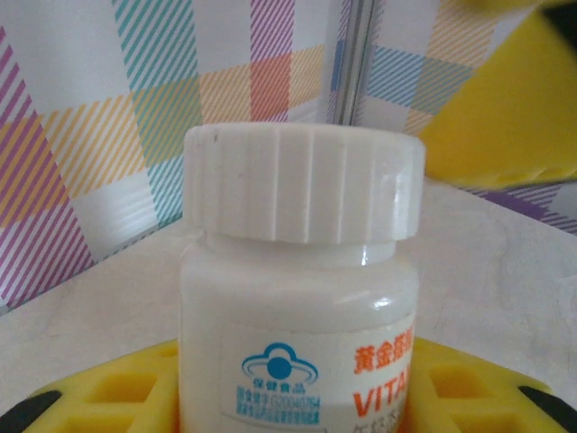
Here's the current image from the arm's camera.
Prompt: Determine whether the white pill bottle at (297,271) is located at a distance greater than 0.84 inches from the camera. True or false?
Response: true

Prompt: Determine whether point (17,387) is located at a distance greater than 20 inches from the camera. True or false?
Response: false

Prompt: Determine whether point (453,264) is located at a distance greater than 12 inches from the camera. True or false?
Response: true

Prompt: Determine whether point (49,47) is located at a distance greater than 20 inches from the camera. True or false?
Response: false

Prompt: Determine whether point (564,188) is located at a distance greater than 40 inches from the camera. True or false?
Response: false

